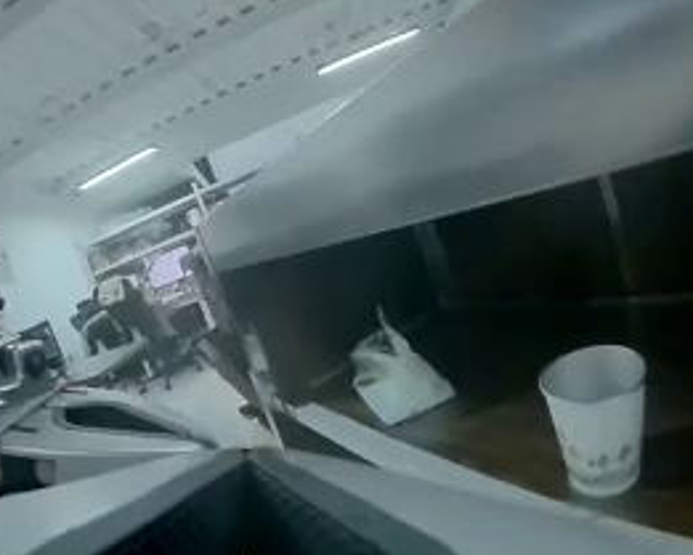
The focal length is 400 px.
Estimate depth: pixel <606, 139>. Approx. 5.1 in
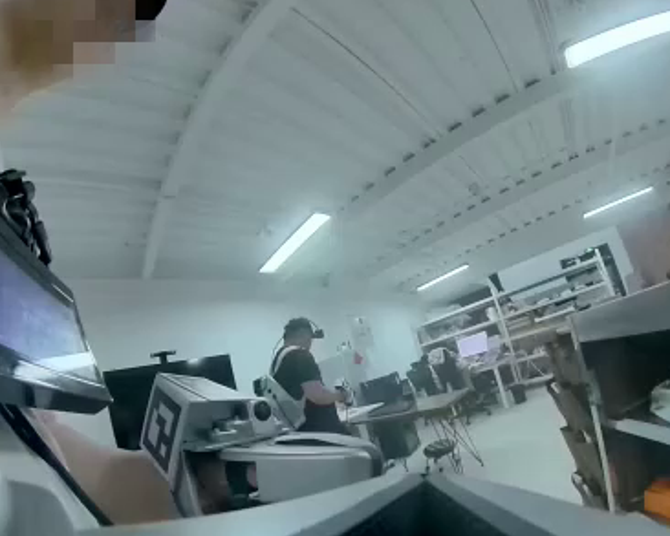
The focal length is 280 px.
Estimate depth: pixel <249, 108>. Approx. 72.3 in
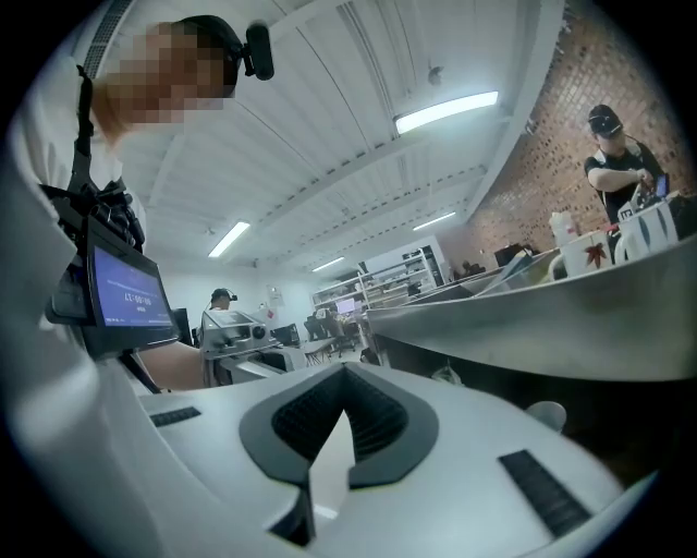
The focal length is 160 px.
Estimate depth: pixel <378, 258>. Approx. 158.8 in
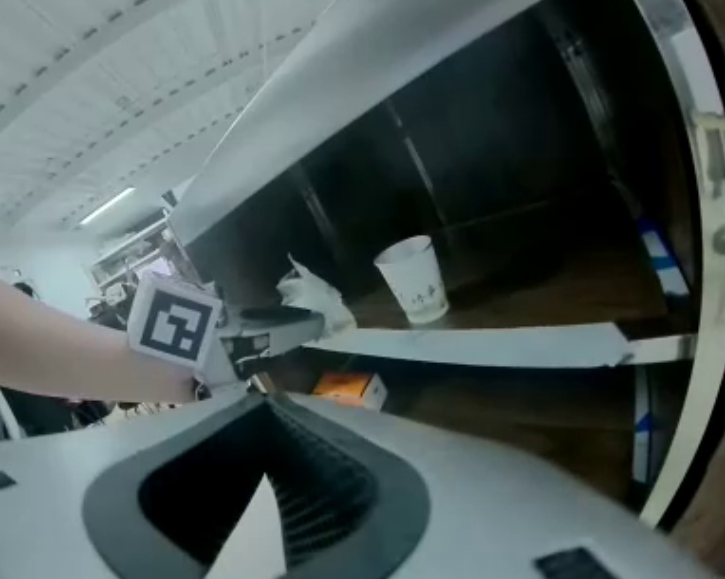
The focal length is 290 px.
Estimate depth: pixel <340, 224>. Approx. 32.6 in
